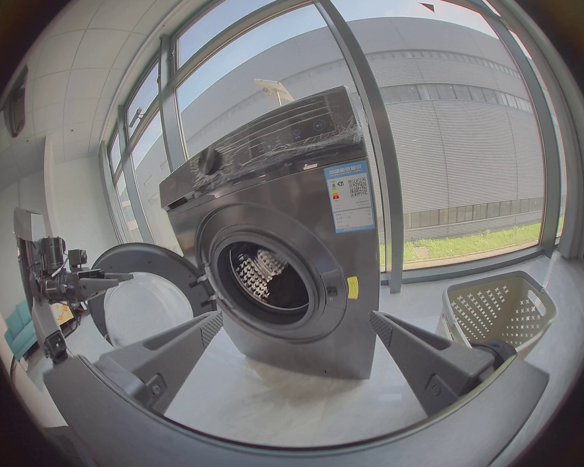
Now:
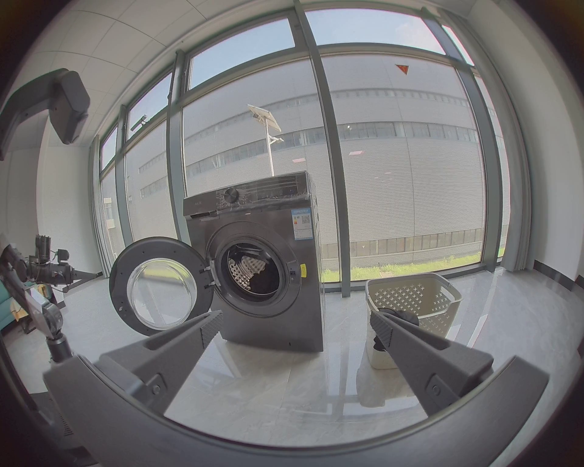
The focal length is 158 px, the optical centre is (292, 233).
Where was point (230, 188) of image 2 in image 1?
[206, 150]
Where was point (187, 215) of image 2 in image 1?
[165, 206]
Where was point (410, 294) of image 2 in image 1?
[492, 300]
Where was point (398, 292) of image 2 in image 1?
[479, 299]
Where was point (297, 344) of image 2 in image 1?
[336, 372]
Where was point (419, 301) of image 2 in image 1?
[499, 309]
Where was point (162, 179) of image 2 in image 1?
[166, 168]
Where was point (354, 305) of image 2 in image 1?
[407, 304]
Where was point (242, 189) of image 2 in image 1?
[224, 146]
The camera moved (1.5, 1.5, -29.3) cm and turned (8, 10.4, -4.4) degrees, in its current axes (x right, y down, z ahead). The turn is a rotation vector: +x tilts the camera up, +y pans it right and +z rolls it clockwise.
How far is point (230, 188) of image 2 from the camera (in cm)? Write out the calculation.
Same point in image 1: (206, 150)
Lens distortion: too large to triangulate
Depth ≈ 57.2 cm
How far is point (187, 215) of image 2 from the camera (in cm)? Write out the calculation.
Same point in image 1: (165, 206)
Lens distortion: too large to triangulate
Depth ≈ 63.9 cm
